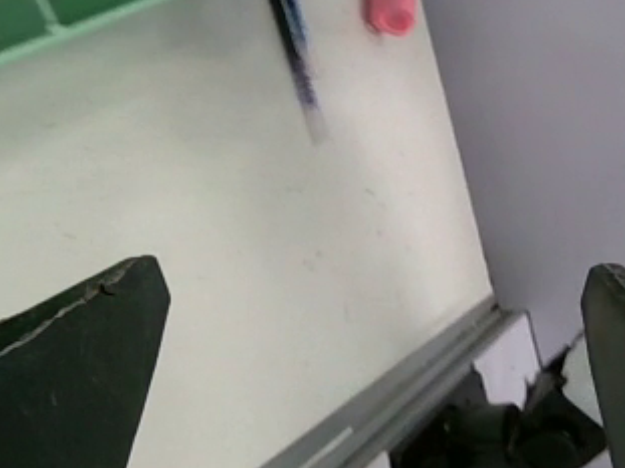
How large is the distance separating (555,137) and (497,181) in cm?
8.7

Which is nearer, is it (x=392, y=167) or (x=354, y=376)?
(x=354, y=376)

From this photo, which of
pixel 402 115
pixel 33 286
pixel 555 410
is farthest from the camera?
pixel 402 115

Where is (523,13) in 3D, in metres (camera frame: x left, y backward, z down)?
(-0.238, -0.861, -0.250)

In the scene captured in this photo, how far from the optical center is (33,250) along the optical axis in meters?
0.371

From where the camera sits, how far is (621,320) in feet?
0.396

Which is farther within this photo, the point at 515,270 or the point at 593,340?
the point at 515,270

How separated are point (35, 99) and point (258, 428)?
227mm

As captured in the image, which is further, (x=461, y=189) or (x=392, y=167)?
(x=461, y=189)

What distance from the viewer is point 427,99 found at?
80.3cm

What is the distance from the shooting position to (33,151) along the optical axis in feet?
1.247

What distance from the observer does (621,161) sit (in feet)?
2.759

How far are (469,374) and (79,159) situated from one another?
0.464 m

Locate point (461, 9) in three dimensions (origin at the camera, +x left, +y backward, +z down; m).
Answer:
(-0.173, -0.894, -0.262)

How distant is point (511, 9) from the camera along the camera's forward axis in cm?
86.6

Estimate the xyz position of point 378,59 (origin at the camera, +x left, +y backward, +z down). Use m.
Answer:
(-0.062, -0.721, -0.162)

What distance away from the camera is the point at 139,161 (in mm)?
437

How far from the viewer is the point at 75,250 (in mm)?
391

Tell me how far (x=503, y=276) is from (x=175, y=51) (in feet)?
1.881

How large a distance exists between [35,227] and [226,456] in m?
0.169

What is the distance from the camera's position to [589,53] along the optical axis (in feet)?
2.737

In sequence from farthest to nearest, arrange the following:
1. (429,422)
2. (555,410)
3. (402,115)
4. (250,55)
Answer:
(402,115), (429,422), (555,410), (250,55)

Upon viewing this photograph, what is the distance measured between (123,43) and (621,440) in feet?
1.251
